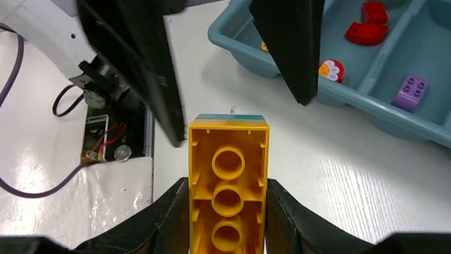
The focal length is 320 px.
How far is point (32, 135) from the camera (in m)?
0.592
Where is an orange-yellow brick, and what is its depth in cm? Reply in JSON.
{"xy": [228, 194], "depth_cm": 13.3}
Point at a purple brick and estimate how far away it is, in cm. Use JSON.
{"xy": [412, 93], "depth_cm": 47.2}
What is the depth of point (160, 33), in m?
0.127
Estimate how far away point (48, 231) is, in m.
0.496
